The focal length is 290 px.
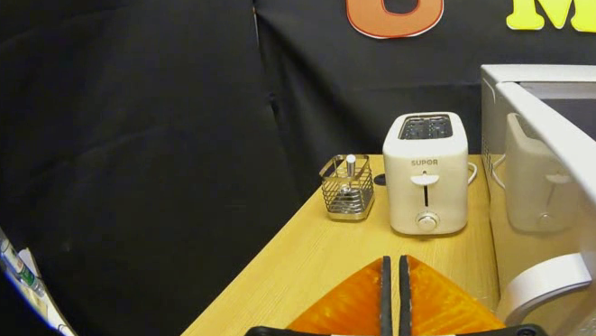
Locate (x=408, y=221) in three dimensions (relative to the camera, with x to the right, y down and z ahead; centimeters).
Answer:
(15.2, 9.0, 38.2)

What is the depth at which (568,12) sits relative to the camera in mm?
394

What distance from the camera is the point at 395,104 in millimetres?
704

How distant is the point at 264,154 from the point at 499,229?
0.65 metres

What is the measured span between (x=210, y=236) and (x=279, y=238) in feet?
1.16

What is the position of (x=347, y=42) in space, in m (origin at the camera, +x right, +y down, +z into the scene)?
(0.111, -0.371, 0.682)

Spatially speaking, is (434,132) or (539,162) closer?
(539,162)

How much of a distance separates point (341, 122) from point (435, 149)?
0.49 meters

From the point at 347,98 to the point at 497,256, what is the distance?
58.5cm

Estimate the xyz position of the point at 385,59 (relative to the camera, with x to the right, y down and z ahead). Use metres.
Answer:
(0.212, -0.319, 0.667)

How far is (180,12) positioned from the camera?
56.2 centimetres

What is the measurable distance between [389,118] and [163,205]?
2.088 feet

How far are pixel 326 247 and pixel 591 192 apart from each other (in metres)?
0.38

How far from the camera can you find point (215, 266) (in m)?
0.76

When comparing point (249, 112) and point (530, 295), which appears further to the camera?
point (249, 112)

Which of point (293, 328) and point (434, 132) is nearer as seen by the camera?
point (293, 328)

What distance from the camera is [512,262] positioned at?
0.20 metres

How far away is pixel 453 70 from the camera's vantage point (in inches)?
24.11

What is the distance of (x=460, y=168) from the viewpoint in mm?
324

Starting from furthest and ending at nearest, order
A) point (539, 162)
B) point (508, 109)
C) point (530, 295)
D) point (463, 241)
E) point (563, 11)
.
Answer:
point (563, 11) → point (463, 241) → point (508, 109) → point (539, 162) → point (530, 295)

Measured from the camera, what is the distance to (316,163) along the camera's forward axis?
2.833 ft

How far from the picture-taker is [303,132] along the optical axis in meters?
0.84

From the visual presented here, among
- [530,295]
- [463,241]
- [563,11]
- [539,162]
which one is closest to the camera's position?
[530,295]
